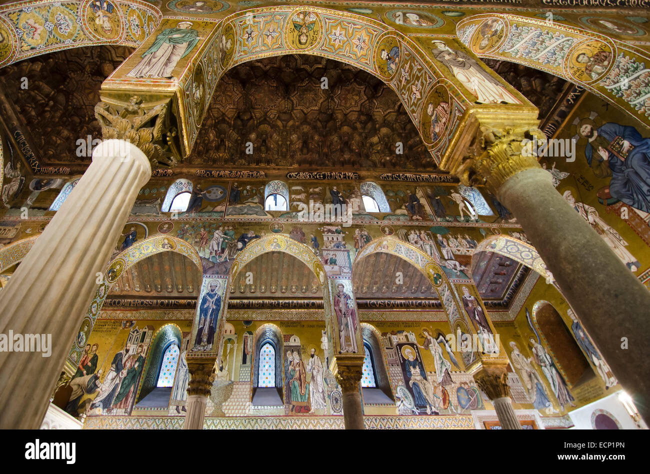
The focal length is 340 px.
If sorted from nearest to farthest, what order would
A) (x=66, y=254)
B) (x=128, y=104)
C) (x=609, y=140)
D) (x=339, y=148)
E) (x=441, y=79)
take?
(x=66, y=254), (x=128, y=104), (x=441, y=79), (x=609, y=140), (x=339, y=148)

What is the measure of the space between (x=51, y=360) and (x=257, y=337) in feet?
27.0

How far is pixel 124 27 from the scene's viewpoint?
608 centimetres

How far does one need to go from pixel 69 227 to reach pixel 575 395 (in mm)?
11832

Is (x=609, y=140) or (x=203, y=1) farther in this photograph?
(x=609, y=140)

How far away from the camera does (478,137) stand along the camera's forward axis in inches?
164

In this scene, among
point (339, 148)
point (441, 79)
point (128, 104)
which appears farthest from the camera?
point (339, 148)

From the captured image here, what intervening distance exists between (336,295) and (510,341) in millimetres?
7165

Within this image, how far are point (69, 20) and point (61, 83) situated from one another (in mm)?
3455

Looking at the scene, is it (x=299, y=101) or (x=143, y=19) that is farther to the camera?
(x=299, y=101)

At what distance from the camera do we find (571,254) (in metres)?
2.87

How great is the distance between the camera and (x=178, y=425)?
8.45 meters

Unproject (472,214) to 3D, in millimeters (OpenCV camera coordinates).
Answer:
(3896, -600, 9094)

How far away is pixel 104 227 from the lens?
2.83 metres

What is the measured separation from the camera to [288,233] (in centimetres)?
817

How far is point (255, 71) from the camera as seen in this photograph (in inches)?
352

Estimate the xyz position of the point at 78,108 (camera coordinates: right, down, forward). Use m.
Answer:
(-6.37, -3.32, 8.91)

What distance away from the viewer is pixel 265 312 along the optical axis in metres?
10.5

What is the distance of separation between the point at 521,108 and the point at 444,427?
8.11 m

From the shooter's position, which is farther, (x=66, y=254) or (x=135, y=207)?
(x=135, y=207)

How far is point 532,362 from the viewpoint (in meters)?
10.4

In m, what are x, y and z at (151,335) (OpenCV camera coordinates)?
(-4.96, 2.81, 9.85)

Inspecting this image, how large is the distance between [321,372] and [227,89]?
8.00 m
